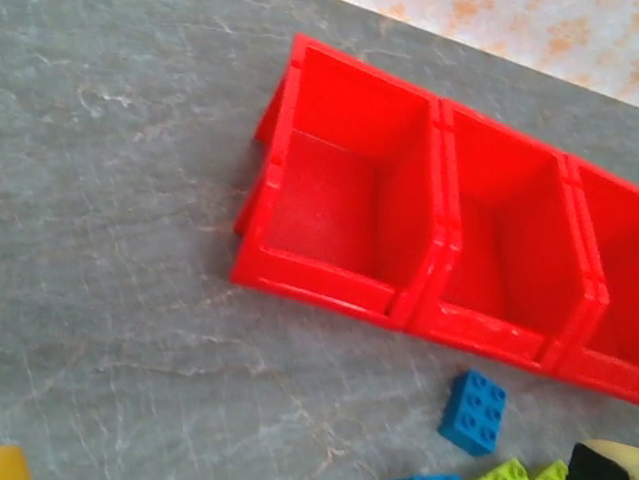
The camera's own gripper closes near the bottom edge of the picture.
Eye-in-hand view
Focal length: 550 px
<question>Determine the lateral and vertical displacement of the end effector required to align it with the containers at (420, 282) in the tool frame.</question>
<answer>8.0 centimetres right / 8.9 centimetres down</answer>
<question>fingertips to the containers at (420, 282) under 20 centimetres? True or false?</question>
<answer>false</answer>
